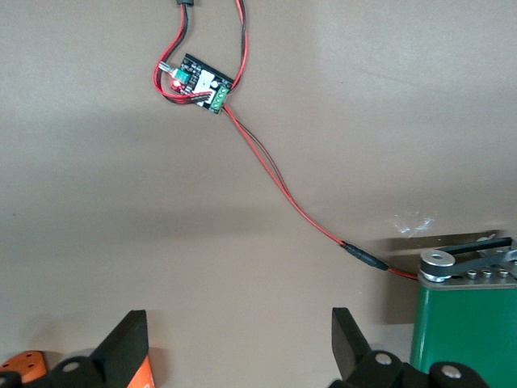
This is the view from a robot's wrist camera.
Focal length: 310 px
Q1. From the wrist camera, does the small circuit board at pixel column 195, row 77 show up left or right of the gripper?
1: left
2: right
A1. 1

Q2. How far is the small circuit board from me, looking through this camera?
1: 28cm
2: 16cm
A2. 1

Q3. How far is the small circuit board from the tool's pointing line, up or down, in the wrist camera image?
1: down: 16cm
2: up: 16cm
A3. 2

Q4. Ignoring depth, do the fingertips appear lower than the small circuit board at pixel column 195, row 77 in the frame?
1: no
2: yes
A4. 2

